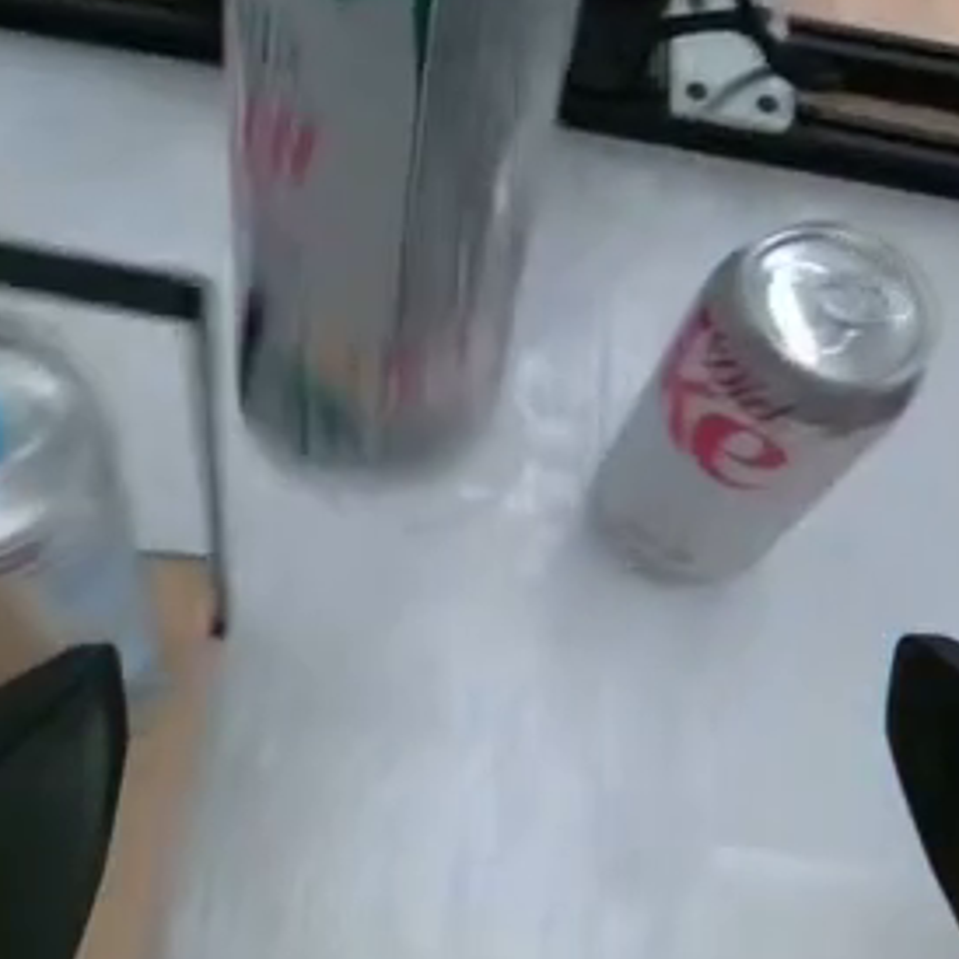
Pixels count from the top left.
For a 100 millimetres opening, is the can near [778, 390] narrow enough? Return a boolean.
true
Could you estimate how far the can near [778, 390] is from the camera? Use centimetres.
29.5
